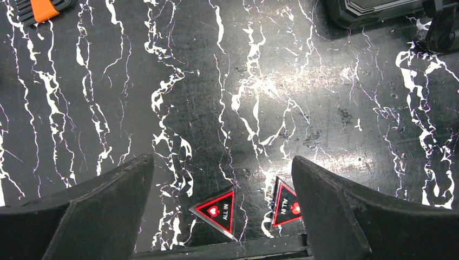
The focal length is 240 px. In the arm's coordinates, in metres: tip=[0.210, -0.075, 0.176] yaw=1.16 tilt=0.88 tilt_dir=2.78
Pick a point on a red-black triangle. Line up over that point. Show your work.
Red-black triangle: pixel (214, 209)
Spot straight below the gripper: (231, 145)
Gap right in the picture: about -0.021 m
Gap up in the picture: about -0.084 m
Picture right, in the arm's axes = (cos(yaw), sin(yaw)) = (cos(1.16), sin(1.16)) = (0.399, 0.917)
Picture up, in the arm's axes = (-sin(yaw), cos(yaw)) = (-0.917, 0.399)
Move = gap right * picture right + gap up * picture up = -0.021 * (0.399, 0.917) + (-0.084) * (-0.917, 0.399) = (0.069, -0.053) m
Target = tip + move = (0.210, -0.075) + (0.069, -0.053) = (0.279, -0.128) m
Distance to move = sqrt(0.069^2 + (-0.053)^2) = 0.087 m
Lined up before moving (within 0.02 m)? 0.087 >= 0.02, so no
